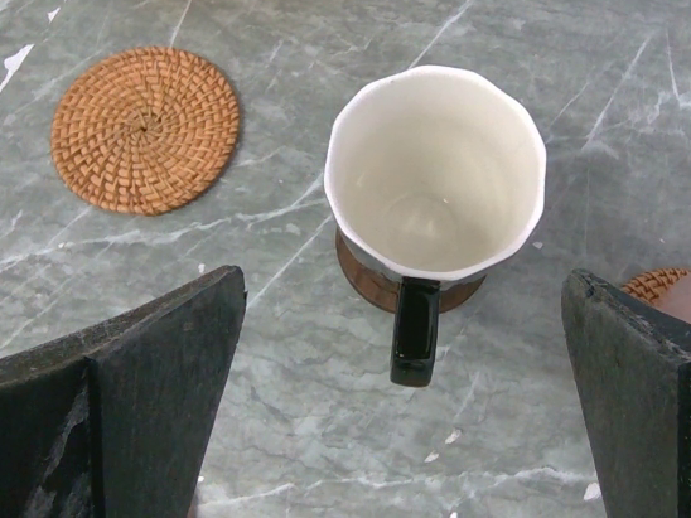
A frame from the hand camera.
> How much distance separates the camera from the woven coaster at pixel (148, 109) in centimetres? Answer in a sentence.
The depth of the woven coaster at pixel (148, 109) is 32.2 centimetres.
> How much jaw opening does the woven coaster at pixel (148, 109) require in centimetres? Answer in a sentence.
Width-wise, the woven coaster at pixel (148, 109) comes in at 10.6 centimetres.
